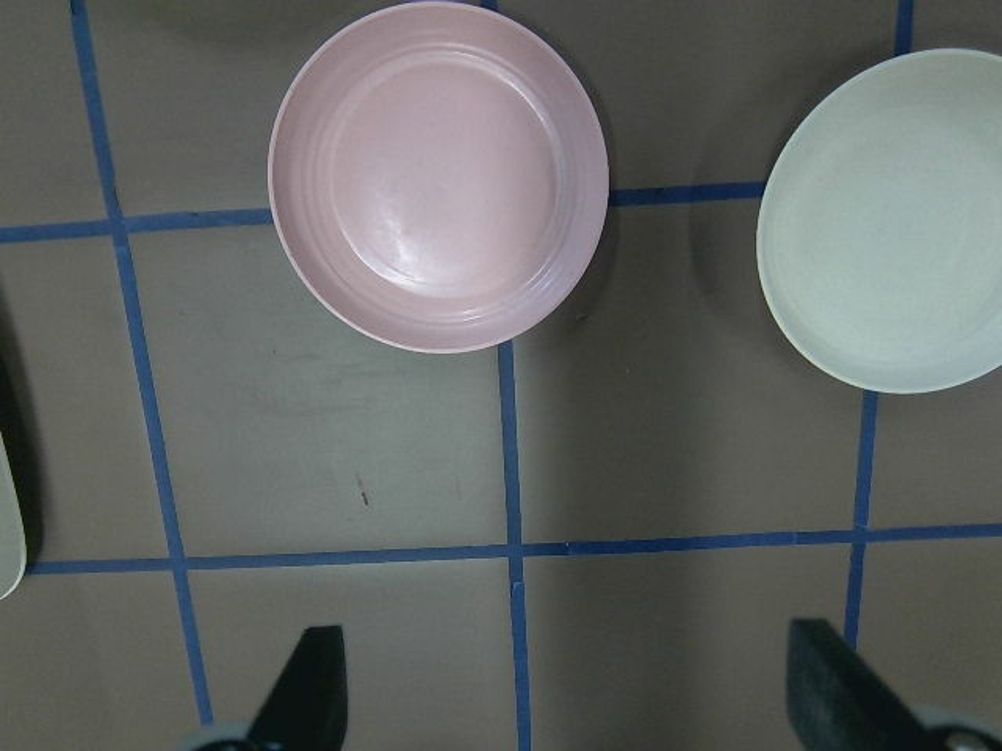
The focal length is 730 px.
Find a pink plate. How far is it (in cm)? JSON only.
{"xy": [440, 168], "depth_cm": 45.5}
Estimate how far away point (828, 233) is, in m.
0.452
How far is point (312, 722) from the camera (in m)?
0.110
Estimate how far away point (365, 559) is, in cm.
53.5
